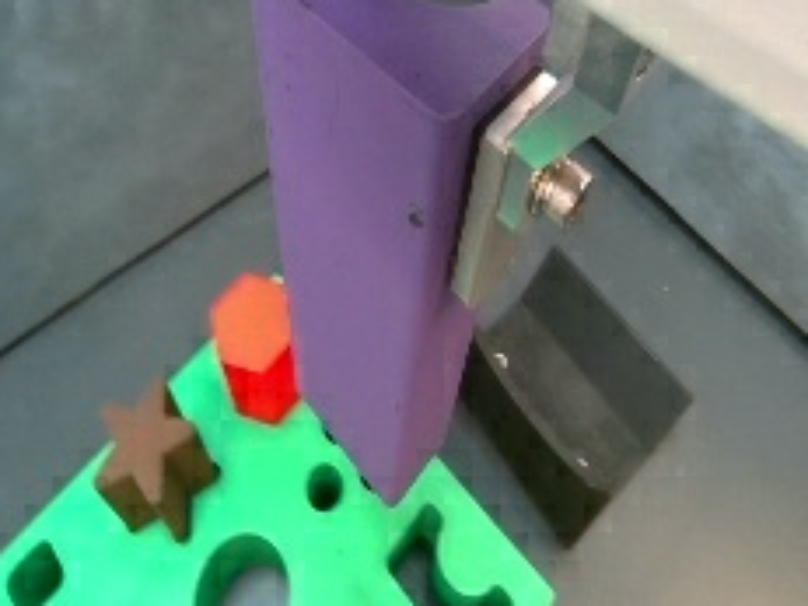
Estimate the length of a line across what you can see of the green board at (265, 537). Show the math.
Real size ≈ 27.5 cm
Edges: (19, 537), (505, 537)
Size in the image = 505 - 19 = 486 px
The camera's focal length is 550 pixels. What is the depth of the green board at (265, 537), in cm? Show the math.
Depth = focal length × real size / size in the image = 550 × 27.5 / 486 = 31.1 cm
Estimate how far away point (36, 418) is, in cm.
39.8
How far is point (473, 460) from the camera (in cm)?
37.3
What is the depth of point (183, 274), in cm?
45.1
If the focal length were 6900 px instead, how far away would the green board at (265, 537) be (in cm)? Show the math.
Depth = focal length × real size / size in the image = 6900 × 27.5 / 486 = 390.4 cm
